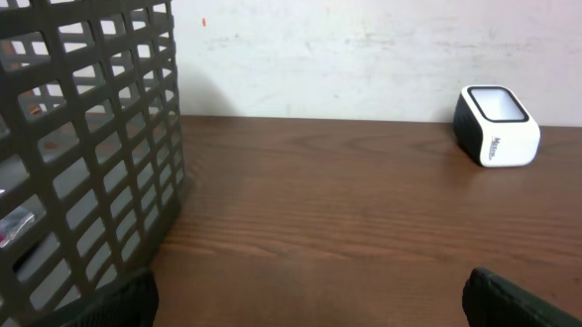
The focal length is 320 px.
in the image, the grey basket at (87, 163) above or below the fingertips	above
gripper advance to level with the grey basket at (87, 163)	10.3 centimeters
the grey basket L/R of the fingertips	left
